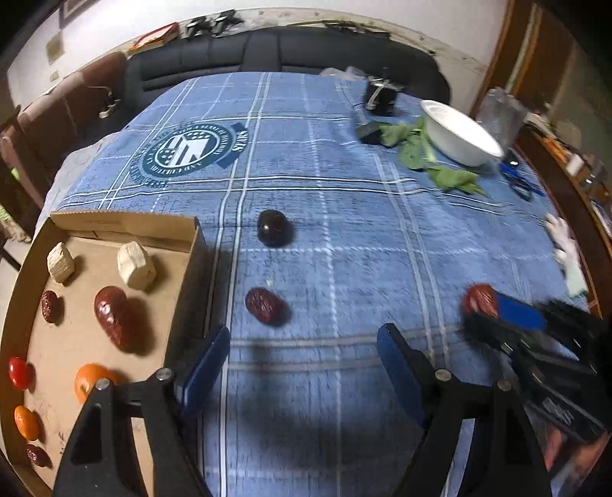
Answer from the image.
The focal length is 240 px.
If this image were split down the middle into two tiles, which tile would hold the part of the cardboard box near <171, 237>, right or left?
left
Which side of the photo, bottom or top, should a crop start from so that the wrinkled red date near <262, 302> disappears before the dark round fruit near <272, 225>?
bottom
Sliding a ruler held flat across the picture from its bottom edge upward, which of the dark round fruit near <272, 225> or the wrinkled red date does the ruler reach first?
the wrinkled red date
A crop window starts centred on the image; to move it farther from the cardboard box near <171, 237>, should it slide right or left?
right
